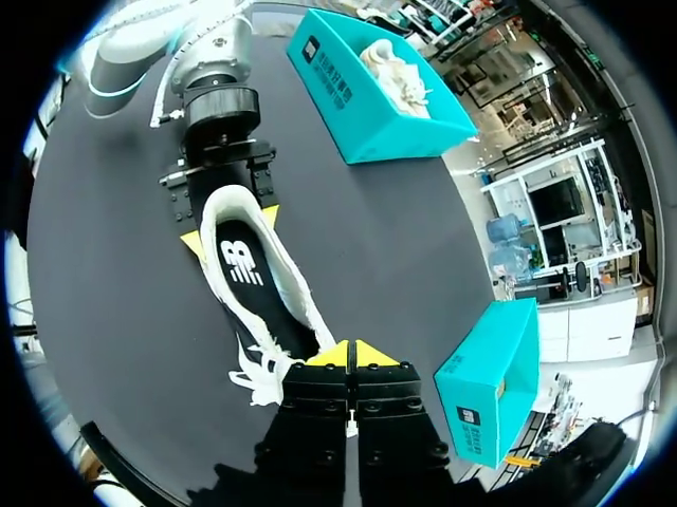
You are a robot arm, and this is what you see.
1. How far is pixel (237, 195) from pixel (204, 148)?
Options: 7.5 cm | 11.5 cm
7.5 cm
2. I want to know how far pixel (340, 146) is from pixel (473, 263).
Options: 23.1 cm | 134.2 cm | 74.7 cm | 41.6 cm
41.6 cm
3. depth from camera for pixel (497, 105)
Options: 364.2 cm | 635.1 cm
364.2 cm
4. Give me the depth of pixel (495, 204).
Options: 441.6 cm | 223.4 cm
223.4 cm
5. what depth is pixel (473, 263) at
Options: 25.4 cm | 12.8 cm | 50.4 cm | 100.0 cm
50.4 cm
6. Pixel (497, 105) and pixel (513, 345): distance?
Options: 618.9 cm | 429.9 cm
618.9 cm
7. i need the depth for pixel (513, 345)
Options: 31.8 cm | 65.0 cm | 7.6 cm | 15.6 cm
31.8 cm
